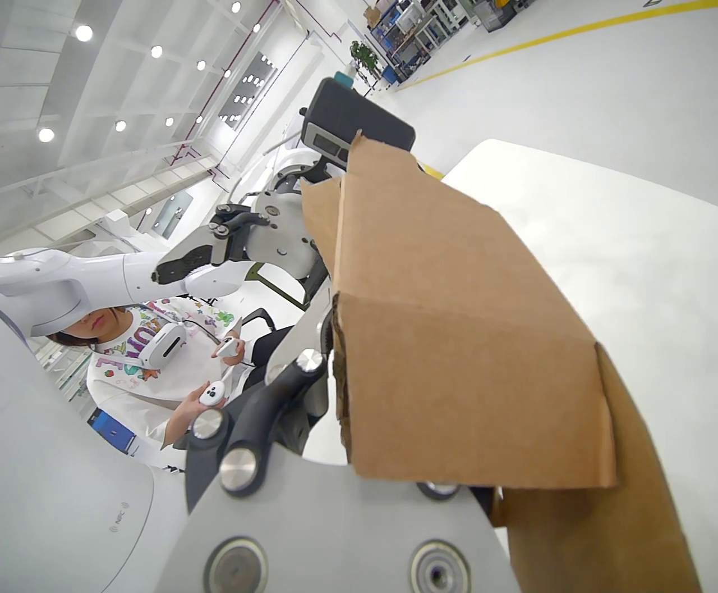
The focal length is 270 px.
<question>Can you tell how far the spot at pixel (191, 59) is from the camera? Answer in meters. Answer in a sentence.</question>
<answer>The depth of the spot at pixel (191, 59) is 4.35 meters.</answer>
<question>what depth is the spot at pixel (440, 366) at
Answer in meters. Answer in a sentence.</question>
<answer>The spot at pixel (440, 366) sits 0.06 meters from the camera.</answer>
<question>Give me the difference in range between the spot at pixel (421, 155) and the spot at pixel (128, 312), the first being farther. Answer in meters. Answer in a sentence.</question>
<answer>The spot at pixel (421, 155) is more remote from the camera than the spot at pixel (128, 312) by 1.22 meters.</answer>
